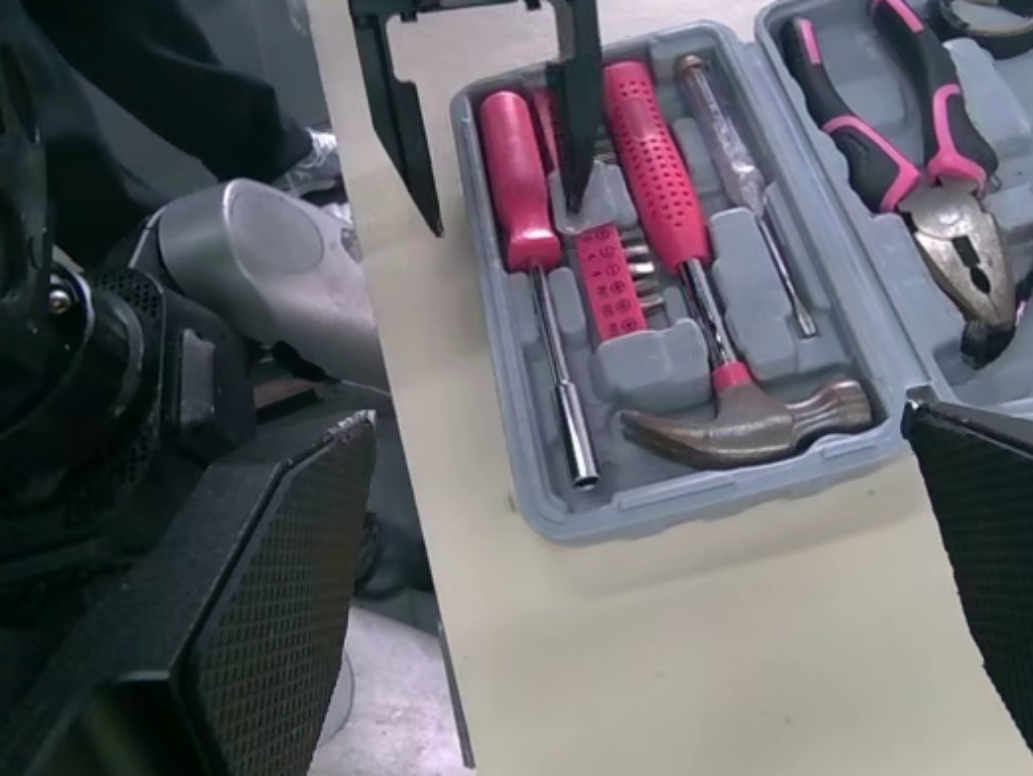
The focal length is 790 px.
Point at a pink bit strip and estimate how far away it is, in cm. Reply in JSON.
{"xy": [596, 258], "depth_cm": 27.9}
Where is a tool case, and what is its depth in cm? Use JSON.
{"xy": [725, 484], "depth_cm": 22.9}
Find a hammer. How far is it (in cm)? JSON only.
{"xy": [745, 424], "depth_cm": 24.1}
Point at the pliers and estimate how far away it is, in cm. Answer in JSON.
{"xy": [950, 133], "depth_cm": 27.9}
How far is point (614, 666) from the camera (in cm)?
22.3
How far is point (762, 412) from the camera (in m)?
0.243
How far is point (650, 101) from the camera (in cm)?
31.3
